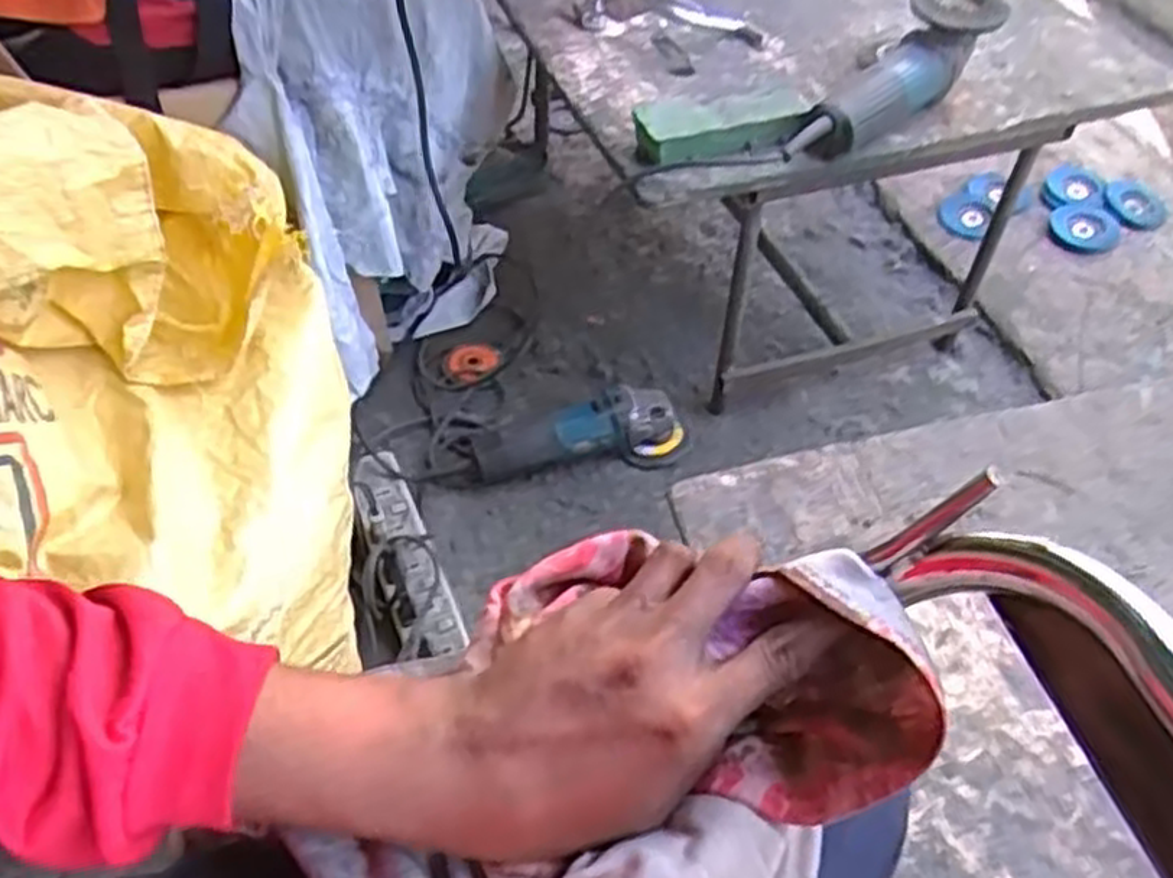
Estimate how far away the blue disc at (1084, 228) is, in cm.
153.4
